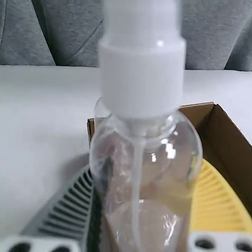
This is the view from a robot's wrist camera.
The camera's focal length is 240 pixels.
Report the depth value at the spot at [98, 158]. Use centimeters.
13.6
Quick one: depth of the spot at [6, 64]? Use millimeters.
419
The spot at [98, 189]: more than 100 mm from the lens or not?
yes
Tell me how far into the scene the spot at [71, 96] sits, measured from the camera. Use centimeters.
38.6
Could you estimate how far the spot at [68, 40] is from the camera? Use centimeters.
38.5
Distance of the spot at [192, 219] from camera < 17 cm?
yes
